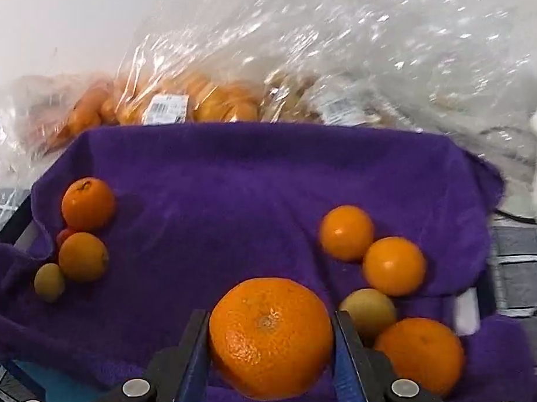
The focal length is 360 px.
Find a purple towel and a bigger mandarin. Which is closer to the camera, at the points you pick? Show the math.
Purple towel: at (216, 204), depth ≈ 26.2 cm
Bigger mandarin: at (271, 341), depth ≈ 9.9 cm
Compare the depths: 9.9 < 26.2
Answer: bigger mandarin
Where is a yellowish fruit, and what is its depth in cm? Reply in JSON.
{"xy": [48, 283], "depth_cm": 20.0}
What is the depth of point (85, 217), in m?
0.237
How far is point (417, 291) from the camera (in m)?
0.182
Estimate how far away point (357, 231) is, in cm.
19.8
